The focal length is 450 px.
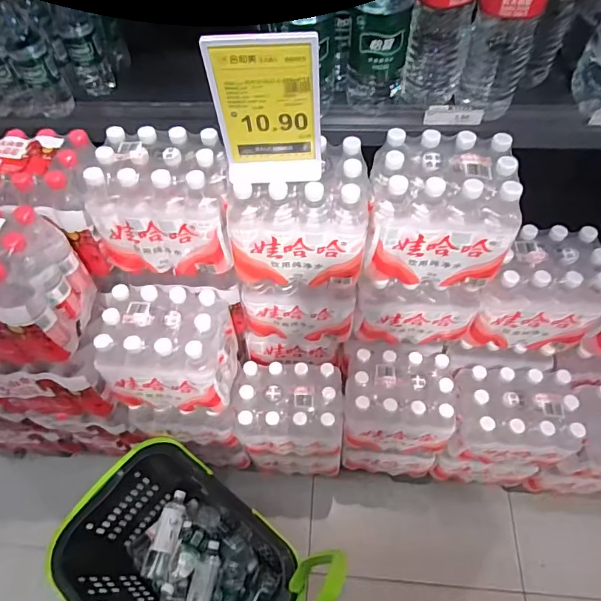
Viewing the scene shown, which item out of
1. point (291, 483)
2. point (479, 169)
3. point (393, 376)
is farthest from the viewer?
point (291, 483)

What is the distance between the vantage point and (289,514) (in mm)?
1409

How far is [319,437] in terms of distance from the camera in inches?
40.78

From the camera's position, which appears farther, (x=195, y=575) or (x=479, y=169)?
(x=195, y=575)

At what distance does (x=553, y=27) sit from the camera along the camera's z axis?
79.4cm

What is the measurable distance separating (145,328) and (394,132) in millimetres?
591

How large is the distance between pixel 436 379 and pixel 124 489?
823 millimetres

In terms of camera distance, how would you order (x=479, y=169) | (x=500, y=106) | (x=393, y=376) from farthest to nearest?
(x=393, y=376) > (x=500, y=106) > (x=479, y=169)

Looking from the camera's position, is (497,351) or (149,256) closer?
(149,256)

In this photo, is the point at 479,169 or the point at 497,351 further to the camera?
the point at 497,351

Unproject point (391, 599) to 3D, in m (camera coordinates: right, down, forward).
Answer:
(0.257, 0.841, 1.273)

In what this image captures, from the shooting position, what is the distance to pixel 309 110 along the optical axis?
0.668m

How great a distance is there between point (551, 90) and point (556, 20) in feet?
0.490

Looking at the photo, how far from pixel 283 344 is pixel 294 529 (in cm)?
63.4

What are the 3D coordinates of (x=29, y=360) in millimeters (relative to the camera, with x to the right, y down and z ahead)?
(-499, 110, 836)

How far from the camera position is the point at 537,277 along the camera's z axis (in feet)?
2.886

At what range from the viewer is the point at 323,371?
3.493 ft

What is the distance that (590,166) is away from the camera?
1.291m

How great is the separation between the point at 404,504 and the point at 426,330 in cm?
67.1

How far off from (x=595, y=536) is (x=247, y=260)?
131.0 centimetres

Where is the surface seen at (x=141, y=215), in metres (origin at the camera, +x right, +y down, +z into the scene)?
(-0.287, -0.153, 0.819)

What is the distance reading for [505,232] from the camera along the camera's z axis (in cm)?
75.9

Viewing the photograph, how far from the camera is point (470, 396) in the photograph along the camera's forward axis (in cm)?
105.2
